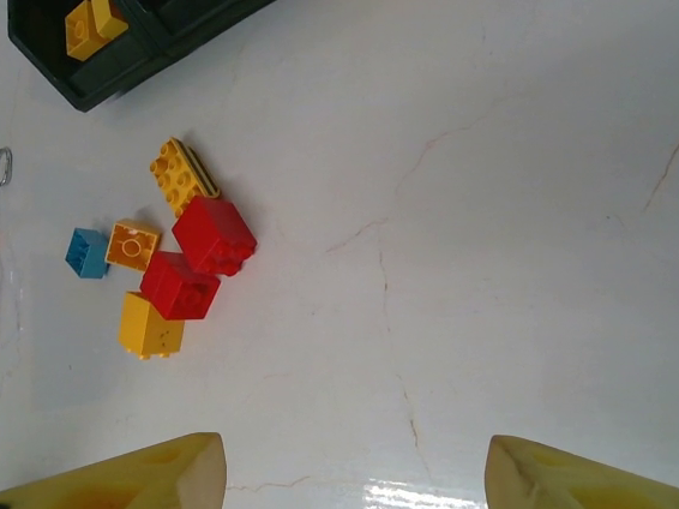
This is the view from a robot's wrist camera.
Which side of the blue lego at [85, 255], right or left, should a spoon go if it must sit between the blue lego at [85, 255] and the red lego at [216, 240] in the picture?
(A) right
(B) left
A
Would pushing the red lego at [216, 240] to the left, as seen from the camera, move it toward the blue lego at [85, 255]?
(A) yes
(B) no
A
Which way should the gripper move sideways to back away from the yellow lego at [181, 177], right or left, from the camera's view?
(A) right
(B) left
A
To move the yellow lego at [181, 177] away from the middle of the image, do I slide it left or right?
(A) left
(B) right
A
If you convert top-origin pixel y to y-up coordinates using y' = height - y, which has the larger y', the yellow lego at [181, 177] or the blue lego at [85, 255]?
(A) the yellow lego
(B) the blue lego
A
